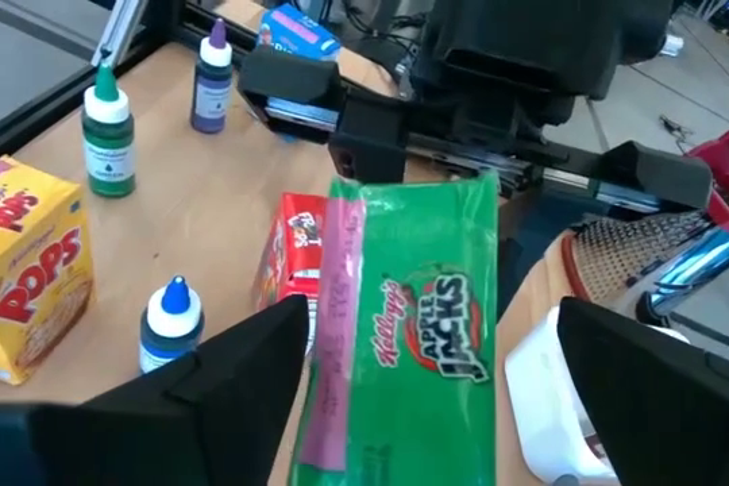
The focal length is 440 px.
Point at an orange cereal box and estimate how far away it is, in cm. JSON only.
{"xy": [29, 243], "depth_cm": 22.1}
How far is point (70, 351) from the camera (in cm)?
29.6
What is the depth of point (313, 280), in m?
0.27
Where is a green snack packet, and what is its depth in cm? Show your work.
Location: (397, 423)
Edges: (317, 329), (494, 330)
Size in the image = √((494 − 317)² + (330 − 329)²) = 177 px
True size ≈ 3.5 cm
Depth = focal length × true size ÷ size in the image = 440 × 3.5 ÷ 177 = 8.7 cm
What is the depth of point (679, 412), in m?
0.07
